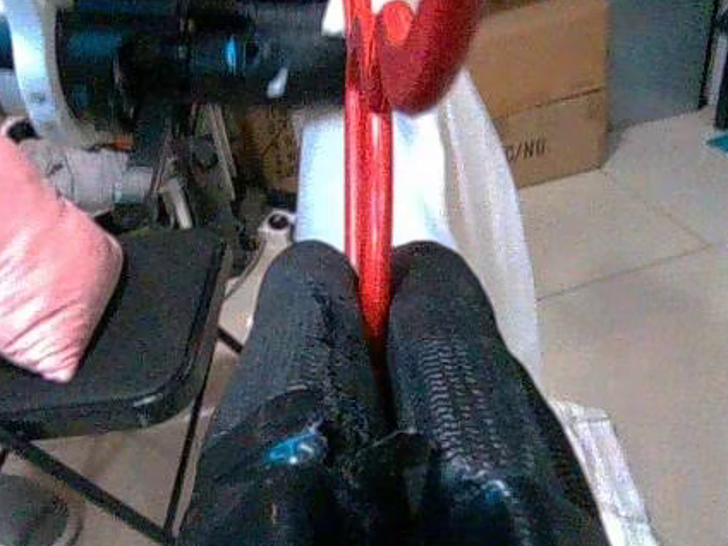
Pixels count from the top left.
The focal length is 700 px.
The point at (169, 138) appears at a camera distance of 9.0 in.
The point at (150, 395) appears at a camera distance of 31.6 in.
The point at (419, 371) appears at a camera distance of 2.7 in.
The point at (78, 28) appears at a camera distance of 8.3 in.
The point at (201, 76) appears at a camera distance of 8.8 in.
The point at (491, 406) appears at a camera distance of 2.5 in.
